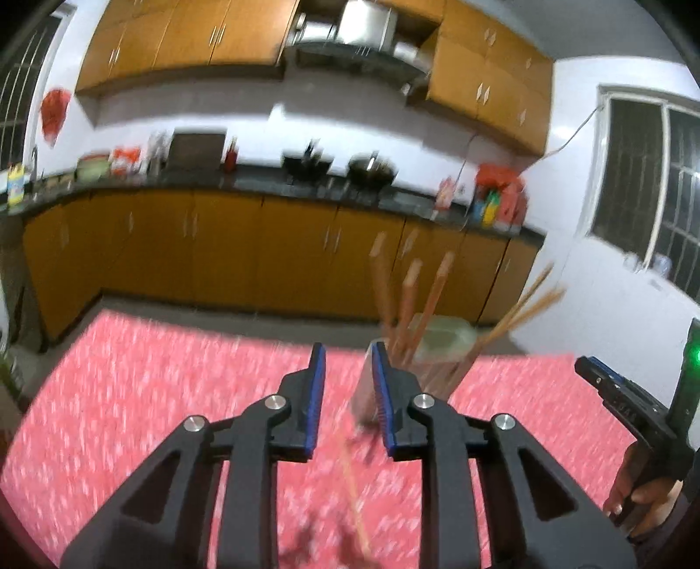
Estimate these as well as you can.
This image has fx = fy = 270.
(1) Need the farther of the spot at x=540, y=167 and the spot at x=441, y=68 from the camera.
Solution: the spot at x=540, y=167
(2) Compared to the spot at x=563, y=371, how much farther from the lens is the spot at x=248, y=126?
Solution: 1.0 m
(3) How far into the scene is the spot at x=553, y=221, counting from the camera?
Solution: 1.5 m
(4) For this image, determine the depth of the spot at x=238, y=107.
Solution: 1.4 m
(5) What's the camera's distance to the spot at x=509, y=250?
Solution: 1.6 m
